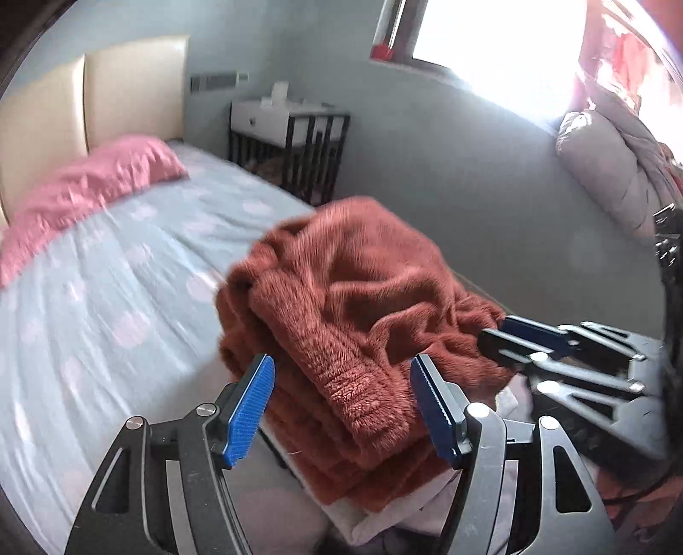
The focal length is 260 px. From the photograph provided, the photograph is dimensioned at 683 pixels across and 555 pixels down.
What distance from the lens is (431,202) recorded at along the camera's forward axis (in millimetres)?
1231

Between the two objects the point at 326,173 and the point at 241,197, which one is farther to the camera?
the point at 326,173

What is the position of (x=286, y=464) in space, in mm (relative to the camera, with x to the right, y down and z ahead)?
(-64, 205, 260)

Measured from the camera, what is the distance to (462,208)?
1.151 metres

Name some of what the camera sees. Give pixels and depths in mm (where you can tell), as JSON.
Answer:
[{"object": "sweater", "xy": [354, 307], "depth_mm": 169}, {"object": "window", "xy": [491, 38]}]

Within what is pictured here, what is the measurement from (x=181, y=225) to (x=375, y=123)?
109.2 cm

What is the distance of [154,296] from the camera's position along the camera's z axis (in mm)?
375

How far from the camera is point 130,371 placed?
282 mm

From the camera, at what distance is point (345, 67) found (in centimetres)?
101.5

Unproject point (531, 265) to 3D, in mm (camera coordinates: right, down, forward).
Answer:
(949, -127, 1062)

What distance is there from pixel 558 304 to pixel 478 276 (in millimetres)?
494

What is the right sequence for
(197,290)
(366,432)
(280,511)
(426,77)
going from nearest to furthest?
(366,432) → (280,511) → (197,290) → (426,77)

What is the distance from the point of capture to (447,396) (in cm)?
8.2

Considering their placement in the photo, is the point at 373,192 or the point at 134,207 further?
the point at 373,192

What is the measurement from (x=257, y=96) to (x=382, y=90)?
0.720m

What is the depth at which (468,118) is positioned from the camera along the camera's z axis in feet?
2.898

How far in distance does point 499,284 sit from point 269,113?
55.89 inches

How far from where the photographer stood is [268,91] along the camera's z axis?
1.195 m
